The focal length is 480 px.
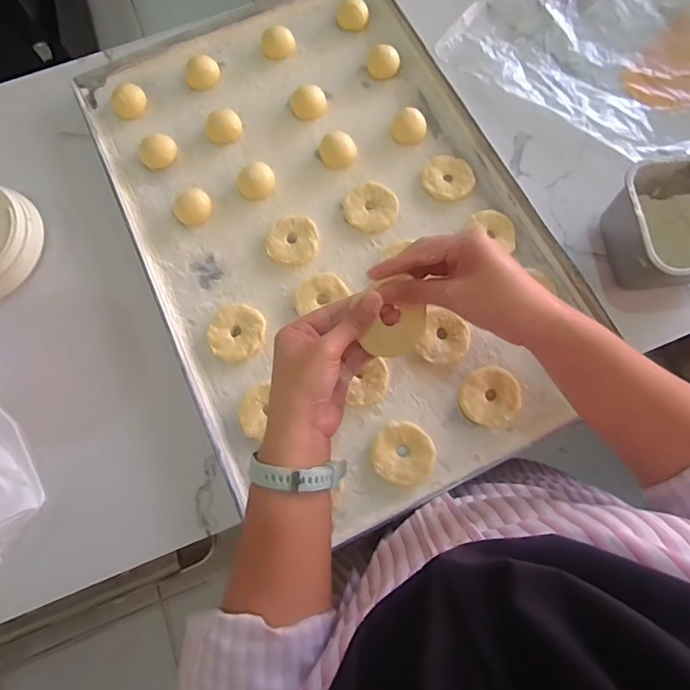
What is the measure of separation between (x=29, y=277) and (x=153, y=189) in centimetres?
16.2

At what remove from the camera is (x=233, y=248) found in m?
0.538

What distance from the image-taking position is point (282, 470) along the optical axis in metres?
0.342

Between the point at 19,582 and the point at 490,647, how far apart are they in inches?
17.41

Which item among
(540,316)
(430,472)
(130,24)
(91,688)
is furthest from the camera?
(130,24)

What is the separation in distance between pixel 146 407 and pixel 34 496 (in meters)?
0.124

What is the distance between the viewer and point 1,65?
121.4cm

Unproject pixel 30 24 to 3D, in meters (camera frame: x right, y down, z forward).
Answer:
(-0.768, -0.788, 1.126)

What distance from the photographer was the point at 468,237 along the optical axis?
1.122 ft

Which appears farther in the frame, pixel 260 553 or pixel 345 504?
pixel 345 504

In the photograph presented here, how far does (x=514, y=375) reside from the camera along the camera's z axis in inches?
19.76

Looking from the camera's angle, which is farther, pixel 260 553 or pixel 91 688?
pixel 91 688

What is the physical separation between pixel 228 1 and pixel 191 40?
1.286 metres

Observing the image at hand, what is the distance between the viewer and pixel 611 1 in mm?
573

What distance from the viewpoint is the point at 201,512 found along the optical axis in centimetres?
48.4

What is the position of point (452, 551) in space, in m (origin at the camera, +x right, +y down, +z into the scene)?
(0.054, 0.101, 0.252)

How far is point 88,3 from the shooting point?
155.5 centimetres

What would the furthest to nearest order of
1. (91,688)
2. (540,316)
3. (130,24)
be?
1. (130,24)
2. (91,688)
3. (540,316)

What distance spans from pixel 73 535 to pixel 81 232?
314 millimetres

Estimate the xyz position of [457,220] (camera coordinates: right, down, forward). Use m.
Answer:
(0.128, -0.144, 0.536)

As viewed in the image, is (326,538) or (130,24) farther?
(130,24)

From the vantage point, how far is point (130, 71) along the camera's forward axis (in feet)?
1.899

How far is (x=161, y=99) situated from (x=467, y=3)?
0.412m
